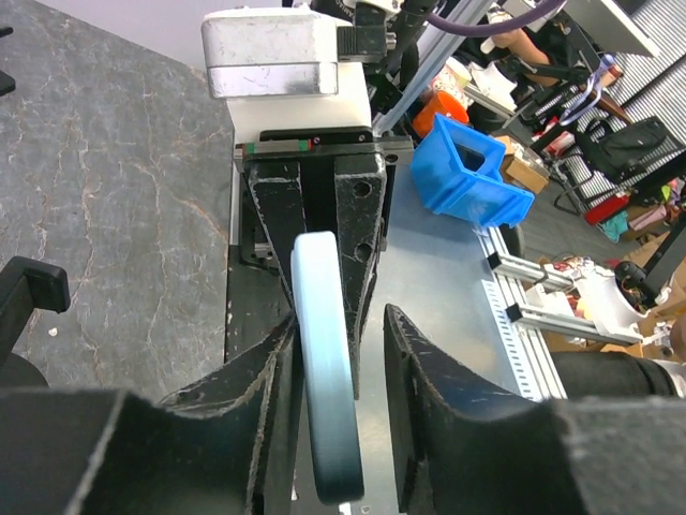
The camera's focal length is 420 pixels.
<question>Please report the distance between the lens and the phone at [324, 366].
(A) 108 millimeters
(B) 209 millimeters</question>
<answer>(A)</answer>
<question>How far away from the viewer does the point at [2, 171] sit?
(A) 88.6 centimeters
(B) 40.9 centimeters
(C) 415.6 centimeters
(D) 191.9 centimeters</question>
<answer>(B)</answer>
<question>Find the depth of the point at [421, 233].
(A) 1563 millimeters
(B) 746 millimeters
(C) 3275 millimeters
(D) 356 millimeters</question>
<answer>(B)</answer>
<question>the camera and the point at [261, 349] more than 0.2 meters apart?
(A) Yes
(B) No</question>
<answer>(B)</answer>
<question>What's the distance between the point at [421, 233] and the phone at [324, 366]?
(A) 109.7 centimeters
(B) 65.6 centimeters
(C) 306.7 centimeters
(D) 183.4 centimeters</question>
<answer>(B)</answer>
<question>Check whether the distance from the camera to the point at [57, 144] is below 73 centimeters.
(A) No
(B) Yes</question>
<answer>(B)</answer>
